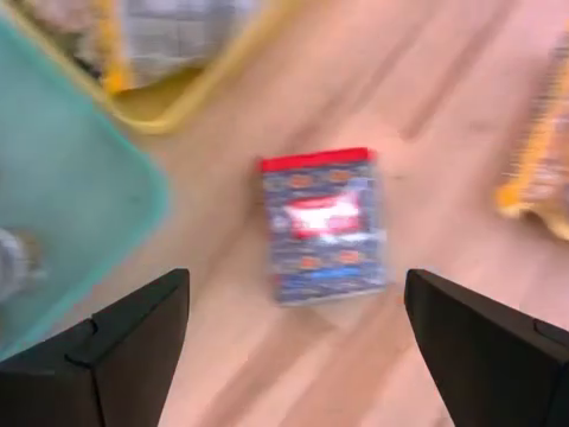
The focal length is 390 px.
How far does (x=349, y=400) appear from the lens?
0.257 metres

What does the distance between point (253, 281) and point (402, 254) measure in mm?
103

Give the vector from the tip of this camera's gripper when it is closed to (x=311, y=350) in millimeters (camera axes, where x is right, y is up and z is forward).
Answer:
(12, -70, 144)

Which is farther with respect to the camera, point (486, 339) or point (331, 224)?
point (331, 224)

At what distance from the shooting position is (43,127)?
22.9cm

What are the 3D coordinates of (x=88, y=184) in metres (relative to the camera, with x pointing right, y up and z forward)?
(-0.122, 0.018, 0.233)

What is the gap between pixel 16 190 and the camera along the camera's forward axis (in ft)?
0.743

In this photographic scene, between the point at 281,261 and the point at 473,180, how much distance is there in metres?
0.155

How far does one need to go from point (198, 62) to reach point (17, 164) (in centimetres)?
13.4

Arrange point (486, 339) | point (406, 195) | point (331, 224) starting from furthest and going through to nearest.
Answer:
point (406, 195), point (331, 224), point (486, 339)

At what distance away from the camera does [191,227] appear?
0.242 m

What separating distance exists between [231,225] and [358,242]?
0.269 ft

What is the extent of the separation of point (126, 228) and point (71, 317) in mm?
64

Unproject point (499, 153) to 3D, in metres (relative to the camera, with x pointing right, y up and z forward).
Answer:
(0.150, 0.042, 0.275)

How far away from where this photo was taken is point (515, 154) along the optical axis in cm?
27.7

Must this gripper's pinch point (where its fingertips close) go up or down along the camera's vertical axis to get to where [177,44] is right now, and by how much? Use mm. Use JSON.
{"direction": "up", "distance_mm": 100}

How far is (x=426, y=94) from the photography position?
0.267m

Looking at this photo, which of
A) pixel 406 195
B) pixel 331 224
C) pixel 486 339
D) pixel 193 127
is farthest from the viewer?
pixel 406 195

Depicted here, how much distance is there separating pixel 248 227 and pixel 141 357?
0.579 ft

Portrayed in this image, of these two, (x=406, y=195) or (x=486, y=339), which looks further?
(x=406, y=195)

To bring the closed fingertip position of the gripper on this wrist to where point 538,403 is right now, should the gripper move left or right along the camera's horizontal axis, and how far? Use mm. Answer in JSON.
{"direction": "right", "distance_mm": 37}

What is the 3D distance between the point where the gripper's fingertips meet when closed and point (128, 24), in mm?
142

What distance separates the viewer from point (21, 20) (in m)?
0.169

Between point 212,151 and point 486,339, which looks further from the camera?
point 212,151

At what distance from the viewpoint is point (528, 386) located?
0.215ft

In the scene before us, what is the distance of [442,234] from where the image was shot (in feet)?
0.879

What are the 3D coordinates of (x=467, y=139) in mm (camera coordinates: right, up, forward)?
(127, 51, 272)
